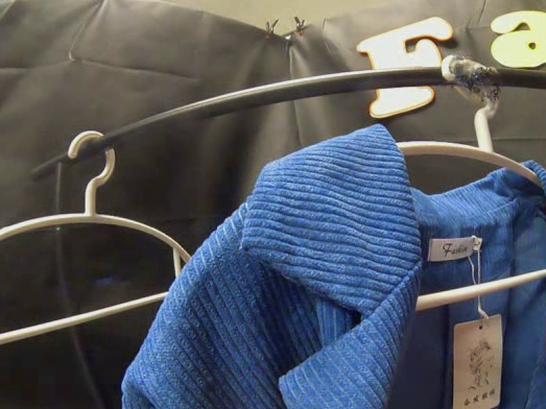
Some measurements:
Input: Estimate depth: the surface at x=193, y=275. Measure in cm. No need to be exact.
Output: Roughly 12 cm from the viewpoint.
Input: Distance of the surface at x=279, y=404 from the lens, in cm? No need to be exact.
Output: Around 10 cm.
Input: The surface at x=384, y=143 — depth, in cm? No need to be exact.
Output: Estimated at 14 cm.
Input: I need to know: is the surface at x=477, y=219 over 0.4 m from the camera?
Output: no
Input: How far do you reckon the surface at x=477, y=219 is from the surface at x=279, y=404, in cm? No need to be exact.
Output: Roughly 19 cm in a straight line.
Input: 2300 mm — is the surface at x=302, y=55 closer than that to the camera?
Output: yes
